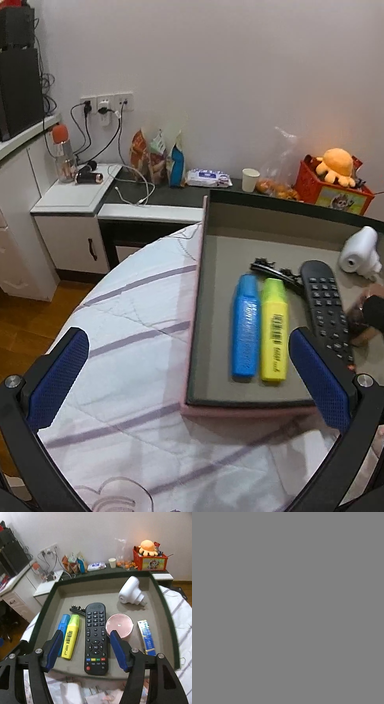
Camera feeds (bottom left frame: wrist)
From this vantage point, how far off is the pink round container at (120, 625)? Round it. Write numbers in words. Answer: Fourteen centimetres.
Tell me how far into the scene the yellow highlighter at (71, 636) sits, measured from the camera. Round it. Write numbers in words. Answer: Twenty centimetres.
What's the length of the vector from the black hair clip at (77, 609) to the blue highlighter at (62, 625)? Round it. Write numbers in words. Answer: Five centimetres.
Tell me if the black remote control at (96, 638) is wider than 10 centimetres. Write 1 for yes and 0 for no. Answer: 0
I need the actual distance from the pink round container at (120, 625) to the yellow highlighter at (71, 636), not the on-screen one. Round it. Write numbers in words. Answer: Eleven centimetres.
